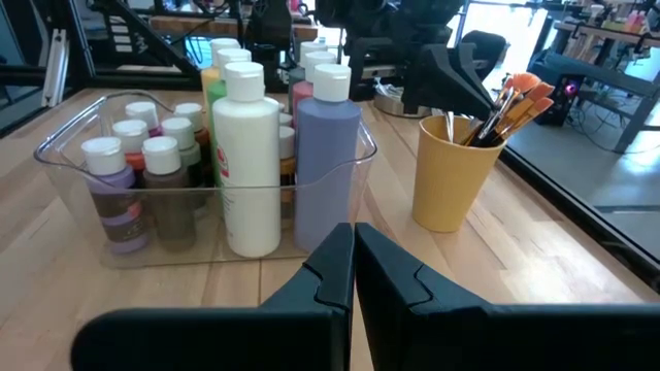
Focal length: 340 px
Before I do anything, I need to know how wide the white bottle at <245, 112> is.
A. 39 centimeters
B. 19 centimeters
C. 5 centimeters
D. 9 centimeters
C. 5 centimeters
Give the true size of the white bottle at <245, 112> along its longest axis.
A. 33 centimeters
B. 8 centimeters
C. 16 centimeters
C. 16 centimeters
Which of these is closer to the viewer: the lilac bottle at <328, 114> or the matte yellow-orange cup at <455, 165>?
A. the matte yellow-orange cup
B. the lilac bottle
B. the lilac bottle
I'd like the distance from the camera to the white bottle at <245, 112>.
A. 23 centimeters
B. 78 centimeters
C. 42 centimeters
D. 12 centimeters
A. 23 centimeters
